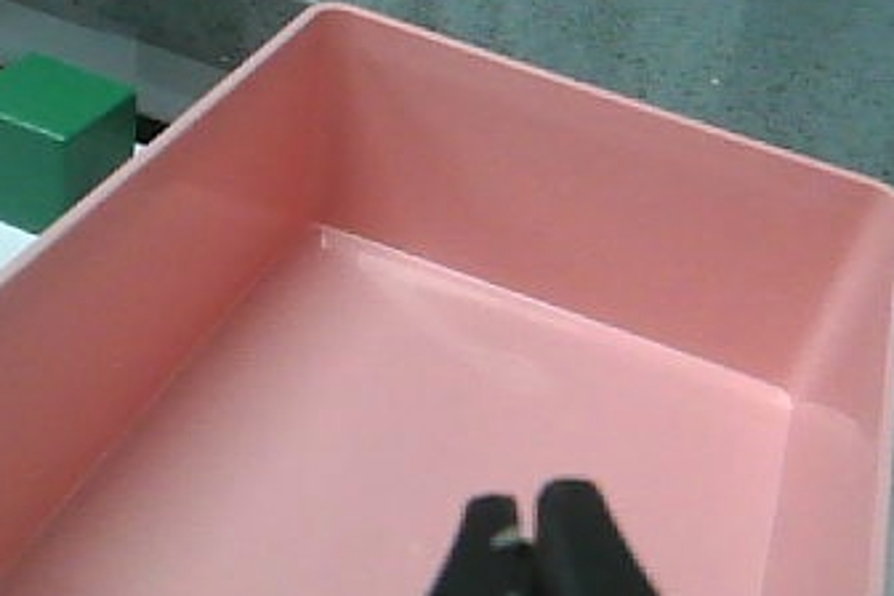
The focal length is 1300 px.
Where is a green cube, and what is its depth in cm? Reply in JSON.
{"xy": [43, 126], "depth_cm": 48.2}
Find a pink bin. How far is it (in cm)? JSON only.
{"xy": [62, 592], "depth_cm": 37.2}
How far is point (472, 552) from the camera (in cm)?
10.0
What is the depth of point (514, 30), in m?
0.537
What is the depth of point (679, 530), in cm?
44.5
